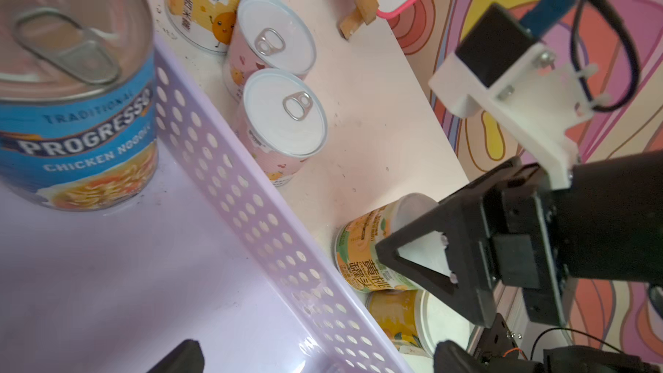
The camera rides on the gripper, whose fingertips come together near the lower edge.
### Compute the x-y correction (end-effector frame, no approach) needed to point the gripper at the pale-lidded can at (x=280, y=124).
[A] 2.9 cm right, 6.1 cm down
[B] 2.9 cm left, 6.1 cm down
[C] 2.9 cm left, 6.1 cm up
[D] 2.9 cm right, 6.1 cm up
C

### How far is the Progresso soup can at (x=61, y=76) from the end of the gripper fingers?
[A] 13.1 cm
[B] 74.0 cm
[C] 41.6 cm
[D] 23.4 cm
A

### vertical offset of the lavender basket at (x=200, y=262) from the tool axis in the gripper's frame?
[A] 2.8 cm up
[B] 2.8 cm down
B

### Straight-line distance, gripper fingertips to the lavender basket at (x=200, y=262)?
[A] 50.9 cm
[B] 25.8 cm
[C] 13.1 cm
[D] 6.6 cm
C

